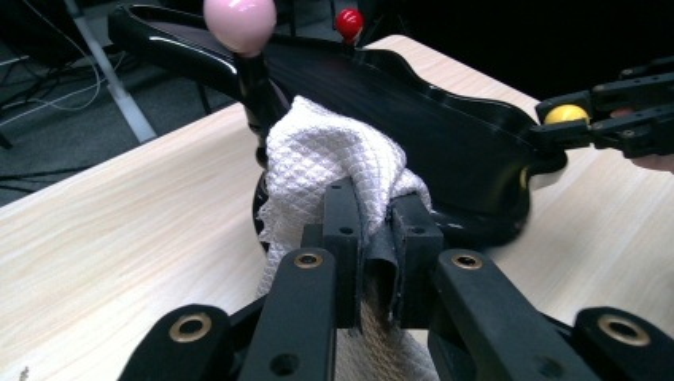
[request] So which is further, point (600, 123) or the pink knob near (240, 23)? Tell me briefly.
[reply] Probably point (600, 123).
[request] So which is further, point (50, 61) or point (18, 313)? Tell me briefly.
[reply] Probably point (50, 61).
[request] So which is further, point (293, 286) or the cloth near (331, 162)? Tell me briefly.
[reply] Probably the cloth near (331, 162).
